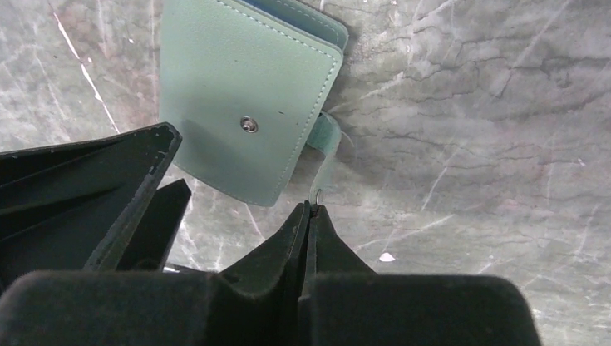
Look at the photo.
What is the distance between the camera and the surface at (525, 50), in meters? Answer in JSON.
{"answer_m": 0.120}

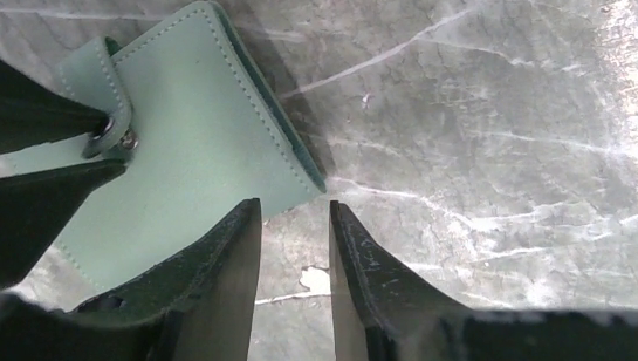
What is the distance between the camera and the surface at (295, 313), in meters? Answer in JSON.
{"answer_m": 0.212}

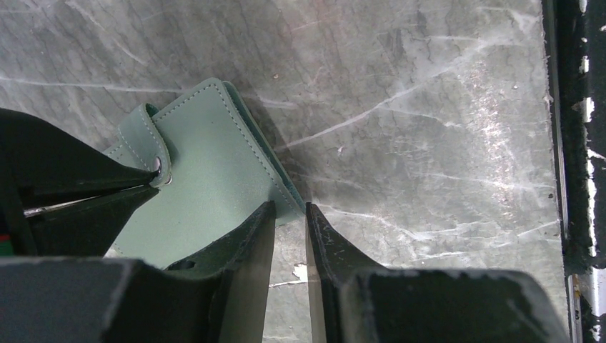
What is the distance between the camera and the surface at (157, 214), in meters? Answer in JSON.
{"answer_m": 0.165}

